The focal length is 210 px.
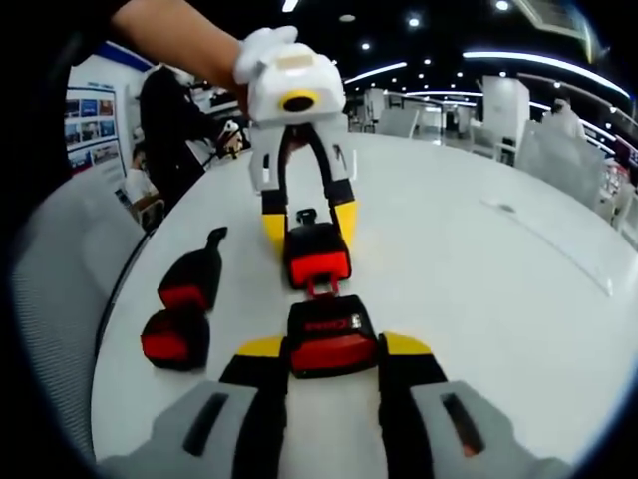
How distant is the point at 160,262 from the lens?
22.2 centimetres

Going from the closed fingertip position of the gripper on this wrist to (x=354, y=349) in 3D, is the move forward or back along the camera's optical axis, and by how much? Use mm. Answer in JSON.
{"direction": "back", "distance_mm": 27}

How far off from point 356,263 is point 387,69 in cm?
657.7

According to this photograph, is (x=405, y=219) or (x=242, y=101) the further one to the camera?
(x=405, y=219)

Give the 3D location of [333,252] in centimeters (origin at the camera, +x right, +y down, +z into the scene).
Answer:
(0.5, 0.6, 15.9)

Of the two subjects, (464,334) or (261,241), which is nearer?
(464,334)

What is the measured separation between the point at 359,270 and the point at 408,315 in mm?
62

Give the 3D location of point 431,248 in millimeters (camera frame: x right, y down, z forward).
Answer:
(108, 4, 198)

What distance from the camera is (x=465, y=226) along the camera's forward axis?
0.23 meters

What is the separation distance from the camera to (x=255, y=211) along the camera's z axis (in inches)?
12.62

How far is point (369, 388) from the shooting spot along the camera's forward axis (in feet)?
0.32

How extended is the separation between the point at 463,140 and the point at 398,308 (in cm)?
579.8

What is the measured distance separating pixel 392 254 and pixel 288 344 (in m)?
0.13

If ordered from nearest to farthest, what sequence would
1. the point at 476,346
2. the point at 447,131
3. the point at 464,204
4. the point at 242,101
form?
the point at 476,346 → the point at 242,101 → the point at 464,204 → the point at 447,131

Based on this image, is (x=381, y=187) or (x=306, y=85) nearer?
(x=306, y=85)

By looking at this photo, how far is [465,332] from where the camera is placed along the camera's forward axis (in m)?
0.12

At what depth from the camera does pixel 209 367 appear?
110 mm

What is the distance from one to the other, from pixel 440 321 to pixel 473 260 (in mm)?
91

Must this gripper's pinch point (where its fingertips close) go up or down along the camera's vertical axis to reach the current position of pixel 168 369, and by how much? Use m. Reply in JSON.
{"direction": "down", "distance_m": 0.032}

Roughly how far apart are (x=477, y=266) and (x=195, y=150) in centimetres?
120.4

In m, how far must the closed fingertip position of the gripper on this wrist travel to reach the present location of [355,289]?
0.05

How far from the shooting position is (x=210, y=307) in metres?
0.15

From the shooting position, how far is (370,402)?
0.295 ft

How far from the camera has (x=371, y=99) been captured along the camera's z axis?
16.395 ft

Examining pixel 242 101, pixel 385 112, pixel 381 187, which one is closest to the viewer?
pixel 242 101

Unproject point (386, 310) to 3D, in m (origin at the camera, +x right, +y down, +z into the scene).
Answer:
(0.043, 0.048, 0.144)

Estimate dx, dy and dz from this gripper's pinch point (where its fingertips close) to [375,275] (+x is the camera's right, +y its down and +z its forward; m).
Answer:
(0.038, -0.035, 0.050)
